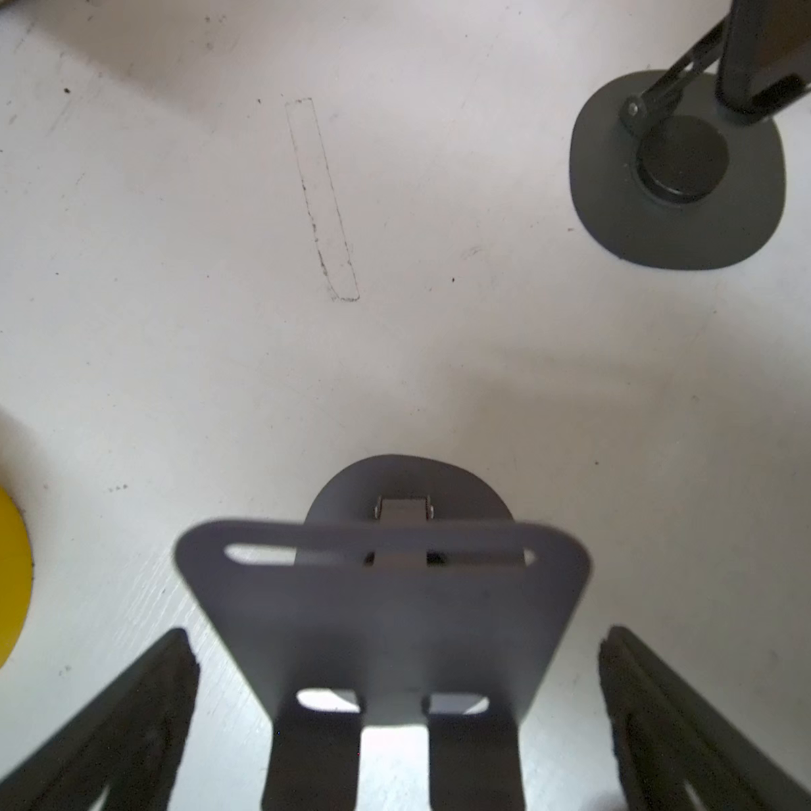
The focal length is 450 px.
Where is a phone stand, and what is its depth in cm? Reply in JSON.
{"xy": [677, 167], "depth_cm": 17.6}
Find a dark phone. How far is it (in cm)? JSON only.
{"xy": [790, 40], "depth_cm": 11.4}
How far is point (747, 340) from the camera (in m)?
0.169
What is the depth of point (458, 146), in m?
0.187
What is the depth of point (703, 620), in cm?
15.4
